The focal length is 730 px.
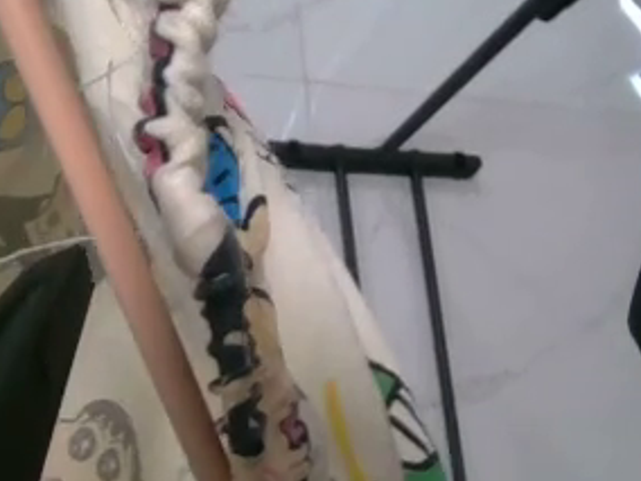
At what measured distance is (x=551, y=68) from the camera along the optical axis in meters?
1.401

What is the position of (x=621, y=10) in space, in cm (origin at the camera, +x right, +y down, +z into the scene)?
(59.5, -45.4, 147.7)

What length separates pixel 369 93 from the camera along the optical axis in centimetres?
124.9

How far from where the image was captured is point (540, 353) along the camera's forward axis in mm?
1229

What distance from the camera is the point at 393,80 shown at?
1.274m

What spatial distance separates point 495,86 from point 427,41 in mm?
149

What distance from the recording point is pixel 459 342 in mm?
1186

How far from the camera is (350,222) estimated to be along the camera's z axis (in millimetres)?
1177

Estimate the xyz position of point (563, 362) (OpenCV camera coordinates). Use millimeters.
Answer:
(412, 209, 1239)

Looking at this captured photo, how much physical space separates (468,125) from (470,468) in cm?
58.8

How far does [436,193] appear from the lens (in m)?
1.253

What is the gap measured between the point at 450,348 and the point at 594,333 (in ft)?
0.942

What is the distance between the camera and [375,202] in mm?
1209

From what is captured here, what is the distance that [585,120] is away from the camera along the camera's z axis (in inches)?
55.04

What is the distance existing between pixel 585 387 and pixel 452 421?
0.265m

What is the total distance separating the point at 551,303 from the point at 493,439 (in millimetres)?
266

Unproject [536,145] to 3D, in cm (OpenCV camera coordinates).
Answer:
(39.1, -17.0, 134.8)

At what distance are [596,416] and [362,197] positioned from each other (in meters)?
0.544
